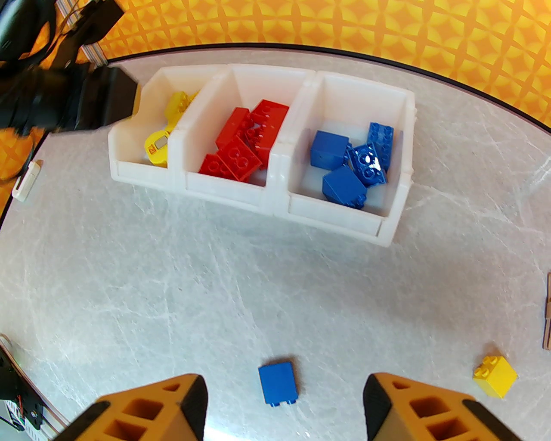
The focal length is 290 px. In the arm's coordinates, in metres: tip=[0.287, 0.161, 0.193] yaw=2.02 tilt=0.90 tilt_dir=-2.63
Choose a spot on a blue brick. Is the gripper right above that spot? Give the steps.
Blue brick: pixel (278, 382)
Where the gripper would land: (296, 365)
Gap right in the image ~ -0.017 m
Gap up in the image ~ -0.015 m
Image right, in the arm's axes = (cos(yaw), sin(yaw)) = (cos(2.02), sin(2.02)) = (-0.434, 0.901)
Image up, in the arm's axes = (-sin(yaw), cos(yaw)) = (-0.901, -0.434)
Move = gap right * image right + gap up * image up = -0.017 * (-0.434, 0.901) + (-0.015) * (-0.901, -0.434) = (0.021, -0.009) m
Goal = tip + move = (0.287, 0.161) + (0.021, -0.009) = (0.308, 0.152) m
Distance to move = sqrt(0.021**2 + (-0.009)**2) = 0.023 m
Lined up (within 0.02 m)? 0.023 >= 0.02, so no
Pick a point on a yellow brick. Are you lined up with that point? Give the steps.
Yellow brick: pixel (494, 375)
Where the gripper would land: (296, 365)
Gap right in the image ~ 0.203 m
Gap up in the image ~ -0.041 m
Image right, in the arm's axes = (cos(yaw), sin(yaw)) = (cos(2.02), sin(2.02)) = (-0.434, 0.901)
Image up, in the arm's axes = (-sin(yaw), cos(yaw)) = (-0.901, -0.434)
Move = gap right * image right + gap up * image up = 0.203 * (-0.434, 0.901) + (-0.041) * (-0.901, -0.434) = (-0.051, 0.201) m
Goal = tip + move = (0.287, 0.161) + (-0.051, 0.201) = (0.236, 0.362) m
Distance to move = sqrt((-0.051)**2 + 0.201**2) = 0.207 m
Lined up (within 0.02 m)? 0.207 >= 0.02, so no
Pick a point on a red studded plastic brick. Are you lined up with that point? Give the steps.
Red studded plastic brick: pixel (236, 155)
Where the gripper would land: (296, 365)
Gap right in the image ~ -0.059 m
Gap up in the image ~ 0.218 m
Image right, in the arm's axes = (cos(yaw), sin(yaw)) = (cos(2.02), sin(2.02)) = (-0.434, 0.901)
Image up, in the arm's axes = (-sin(yaw), cos(yaw)) = (-0.901, -0.434)
Move = gap right * image right + gap up * image up = -0.059 * (-0.434, 0.901) + 0.218 * (-0.901, -0.434) = (-0.171, -0.148) m
Goal = tip + move = (0.287, 0.161) + (-0.171, -0.148) = (0.116, 0.013) m
Distance to move = sqrt((-0.171)**2 + (-0.148)**2) = 0.226 m
Lined up (within 0.02 m)? 0.226 >= 0.02, so no
